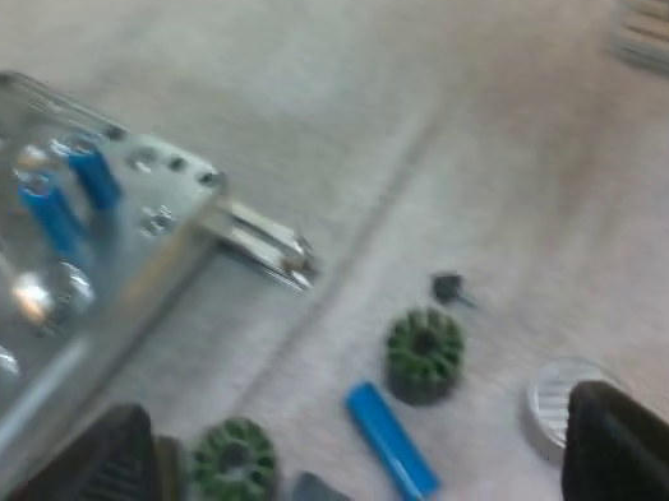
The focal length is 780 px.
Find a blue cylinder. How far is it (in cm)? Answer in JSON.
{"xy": [392, 444], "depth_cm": 36.7}
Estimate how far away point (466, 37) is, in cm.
54.9
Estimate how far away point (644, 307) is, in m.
0.42
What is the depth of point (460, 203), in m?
0.47
